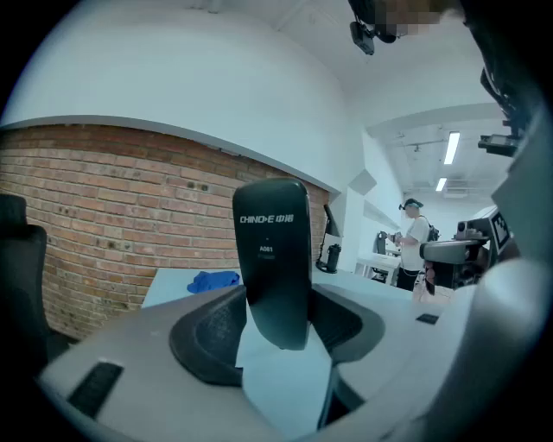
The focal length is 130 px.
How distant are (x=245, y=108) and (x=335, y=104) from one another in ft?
3.475

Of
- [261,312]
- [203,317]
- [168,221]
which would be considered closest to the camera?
[203,317]

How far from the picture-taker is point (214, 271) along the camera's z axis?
0.645 m

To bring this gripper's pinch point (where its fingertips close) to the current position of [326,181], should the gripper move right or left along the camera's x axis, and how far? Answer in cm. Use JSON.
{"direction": "right", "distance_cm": 37.1}

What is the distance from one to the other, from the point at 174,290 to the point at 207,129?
67.5 centimetres

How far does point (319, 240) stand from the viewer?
1167 mm

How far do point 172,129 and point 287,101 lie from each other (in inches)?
27.65

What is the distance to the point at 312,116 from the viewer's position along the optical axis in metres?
0.813

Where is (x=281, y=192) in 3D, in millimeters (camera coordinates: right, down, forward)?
(3, -17, 81)

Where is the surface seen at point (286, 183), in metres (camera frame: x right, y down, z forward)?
(0.006, -0.023, 0.080)

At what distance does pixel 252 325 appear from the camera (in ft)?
1.076

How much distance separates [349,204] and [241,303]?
123.1cm

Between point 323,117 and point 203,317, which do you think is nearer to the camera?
point 203,317

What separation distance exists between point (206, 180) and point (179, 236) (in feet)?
1.013

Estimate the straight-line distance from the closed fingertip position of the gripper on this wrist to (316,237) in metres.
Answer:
1.096

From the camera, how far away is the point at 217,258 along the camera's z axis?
668 millimetres

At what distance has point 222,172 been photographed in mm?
648

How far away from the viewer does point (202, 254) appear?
2.041 feet

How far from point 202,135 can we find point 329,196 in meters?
1.122

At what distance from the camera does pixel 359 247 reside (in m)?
1.239

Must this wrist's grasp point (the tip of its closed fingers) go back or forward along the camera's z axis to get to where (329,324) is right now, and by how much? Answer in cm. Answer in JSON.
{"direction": "back", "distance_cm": 3.9}

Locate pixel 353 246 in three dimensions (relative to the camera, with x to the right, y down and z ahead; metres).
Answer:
(0.761, 0.268, 1.174)

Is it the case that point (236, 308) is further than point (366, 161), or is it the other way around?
point (366, 161)

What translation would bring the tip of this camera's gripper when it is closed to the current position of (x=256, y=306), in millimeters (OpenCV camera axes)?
(-27, 24, -7)

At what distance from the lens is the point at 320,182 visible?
3.103 ft

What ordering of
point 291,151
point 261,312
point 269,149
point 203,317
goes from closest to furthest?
point 203,317 → point 261,312 → point 269,149 → point 291,151

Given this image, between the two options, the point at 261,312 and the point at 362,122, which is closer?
the point at 261,312
